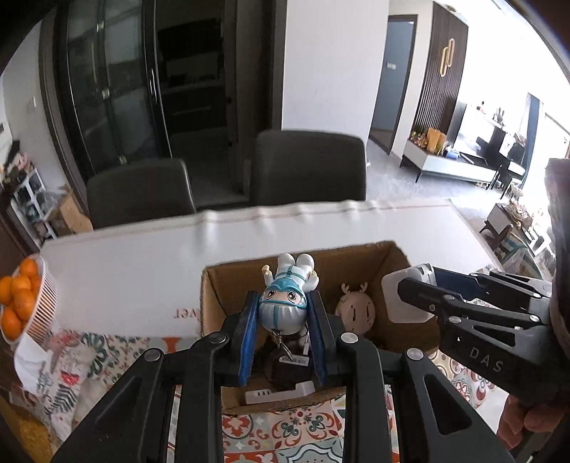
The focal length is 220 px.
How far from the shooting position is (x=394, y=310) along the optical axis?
0.15 meters

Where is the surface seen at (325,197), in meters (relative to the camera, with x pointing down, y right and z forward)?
(-0.146, 0.140, 0.700)

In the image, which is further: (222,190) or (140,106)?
(222,190)

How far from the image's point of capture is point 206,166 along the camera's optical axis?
208.6 centimetres

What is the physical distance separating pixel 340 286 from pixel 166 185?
1.554ft

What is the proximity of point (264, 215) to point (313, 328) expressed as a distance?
17.00 inches

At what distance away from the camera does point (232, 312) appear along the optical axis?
11.98 inches

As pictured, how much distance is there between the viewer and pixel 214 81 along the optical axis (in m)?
2.23

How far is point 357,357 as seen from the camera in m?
0.06

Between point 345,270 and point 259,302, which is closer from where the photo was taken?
point 259,302

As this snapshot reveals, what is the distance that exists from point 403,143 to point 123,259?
2908 millimetres

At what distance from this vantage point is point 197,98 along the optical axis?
2.34 metres

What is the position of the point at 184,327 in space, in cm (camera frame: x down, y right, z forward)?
(14.2, -16.4, 31.9)

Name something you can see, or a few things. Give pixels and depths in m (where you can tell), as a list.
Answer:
- white power strip (278,392)
- open cardboard box (399,256): 0.246 m
- small blue-and-white figurine keychain (285,303): 0.105 m
- adapter (394,296): 0.155 m
- round deer-face toy (355,310): 0.290 m

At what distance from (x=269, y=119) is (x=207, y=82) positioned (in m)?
1.95

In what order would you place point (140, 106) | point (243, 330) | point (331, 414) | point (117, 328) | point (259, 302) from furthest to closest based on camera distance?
point (140, 106)
point (117, 328)
point (331, 414)
point (259, 302)
point (243, 330)

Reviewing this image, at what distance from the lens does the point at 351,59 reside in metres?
0.87

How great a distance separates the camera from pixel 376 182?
6.750ft
